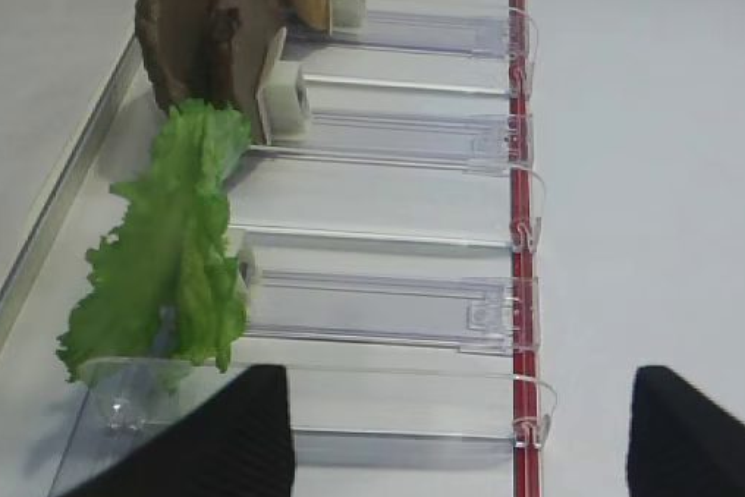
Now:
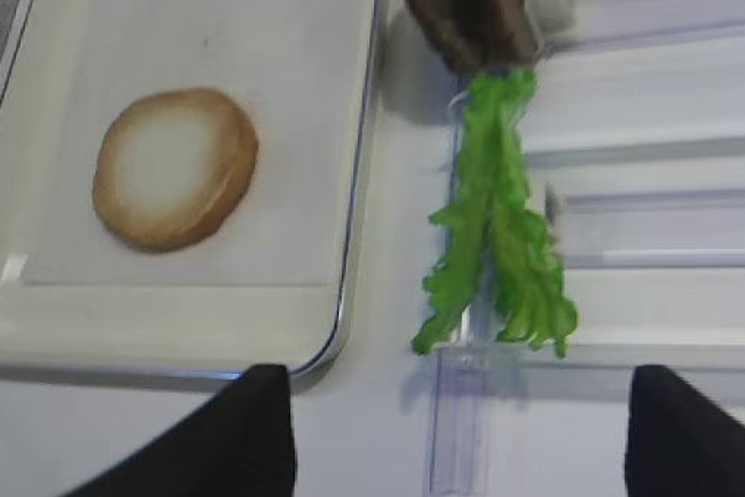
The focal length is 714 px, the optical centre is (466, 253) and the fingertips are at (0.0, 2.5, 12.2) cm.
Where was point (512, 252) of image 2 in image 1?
[195, 273]
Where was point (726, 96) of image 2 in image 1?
[419, 209]
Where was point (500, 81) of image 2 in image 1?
[212, 107]
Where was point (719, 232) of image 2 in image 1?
[396, 314]
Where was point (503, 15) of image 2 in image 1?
[234, 85]
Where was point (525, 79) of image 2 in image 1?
[240, 122]
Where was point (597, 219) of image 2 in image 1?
[290, 293]
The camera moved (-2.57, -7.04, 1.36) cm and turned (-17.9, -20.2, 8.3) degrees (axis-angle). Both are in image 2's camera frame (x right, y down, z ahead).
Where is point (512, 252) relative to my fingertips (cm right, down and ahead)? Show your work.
In image 1: (195, 273)
Lens distortion: small
Corrected for the turn = (195, 273) rotated by (17.9, 20.2, -8.3) degrees = (445, 69)
Disparity in y = 69 − 252 = -183 px
Pixels from centre = 69 − 253 = -184 px
Depth = (focal length × move down − pixels from centre × move ahead) / disparity = (714 × (-7.04) − (-184) × 1.36) / (-183) = (-5026.56 − (-250.24)) / (-183) = -4776.32 / (-183) = 26.1 cm
Right of the camera = (x − centre x) × depth / focal length = (512 − 466) × 26.1 / 714 = 1.7 cm
Down from the camera = (y − centre y) × depth / focal length = (252 − 253) × 26.1 / 714 = 0.0 cm
From the fingertips = (right, down, depth) − fingertips = (1.7, 0.0, 26.1) − (0.0, 2.5, 12.2) = (1.7, -2.5, 13.9) cm
Is that point where the fingertips would close? no
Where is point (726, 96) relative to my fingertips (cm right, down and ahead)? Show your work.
In image 1: (419, 209)
Lens distortion: small
Corrected for the turn = (419, 209) rotated by (17.9, 20.2, -8.3) degrees = (659, -47)
Disparity in y = -47 − 96 = -143 px
Pixels from centre = -47 − 253 = -300 px
Depth = (focal length × move down − pixels from centre × move ahead) / disparity = (714 × (-7.04) − (-300) × 1.36) / (-143) = (-5026.56 − (-408)) / (-143) = -4618.56 / (-143) = 32.3 cm
Right of the camera = (x − centre x) × depth / focal length = (726 − 466) × 32.3 / 714 = 11.8 cm
Down from the camera = (y − centre y) × depth / focal length = (96 − 253) × 32.3 / 714 = -7.1 cm
From the fingertips = (right, down, depth) − fingertips = (11.8, -7.1, 32.3) − (0.0, 2.5, 12.2) = (11.8, -9.6, 20.1) cm
Is that point where the fingertips would close? no
